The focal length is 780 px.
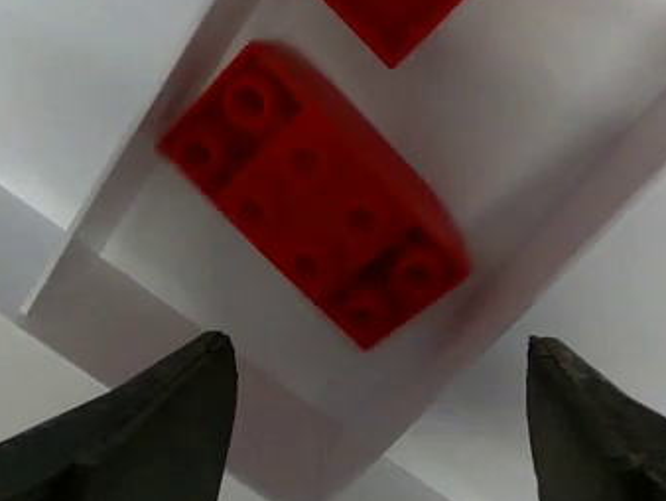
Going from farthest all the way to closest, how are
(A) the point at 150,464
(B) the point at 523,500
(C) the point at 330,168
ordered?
(B) the point at 523,500 > (C) the point at 330,168 > (A) the point at 150,464

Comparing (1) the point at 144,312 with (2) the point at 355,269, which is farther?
(1) the point at 144,312

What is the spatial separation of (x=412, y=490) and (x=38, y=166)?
0.409 feet

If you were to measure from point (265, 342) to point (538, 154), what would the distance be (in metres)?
0.084

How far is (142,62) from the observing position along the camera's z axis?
0.176 m

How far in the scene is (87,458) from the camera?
0.087 m

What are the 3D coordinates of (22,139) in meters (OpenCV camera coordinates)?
(-0.073, -0.026, 0.191)

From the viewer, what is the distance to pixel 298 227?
0.526ft

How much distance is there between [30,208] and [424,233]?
102mm

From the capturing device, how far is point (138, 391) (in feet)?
0.366

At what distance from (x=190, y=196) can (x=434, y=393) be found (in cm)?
7.5

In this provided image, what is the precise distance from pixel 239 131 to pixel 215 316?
0.061 metres

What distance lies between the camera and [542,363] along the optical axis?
124 mm

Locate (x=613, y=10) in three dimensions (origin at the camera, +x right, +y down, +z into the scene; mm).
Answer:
(56, -47, 149)

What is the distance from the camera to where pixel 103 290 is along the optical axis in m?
0.192

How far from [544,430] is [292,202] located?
68 mm

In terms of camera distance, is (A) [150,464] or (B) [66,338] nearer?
(A) [150,464]

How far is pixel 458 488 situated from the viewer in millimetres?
207

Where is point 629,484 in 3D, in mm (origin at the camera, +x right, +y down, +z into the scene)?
(30, 24, 75)

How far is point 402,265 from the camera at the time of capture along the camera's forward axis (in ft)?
0.514

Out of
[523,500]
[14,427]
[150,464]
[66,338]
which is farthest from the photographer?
[14,427]

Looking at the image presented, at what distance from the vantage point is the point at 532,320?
0.180m

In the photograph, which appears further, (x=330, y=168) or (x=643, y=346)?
(x=643, y=346)
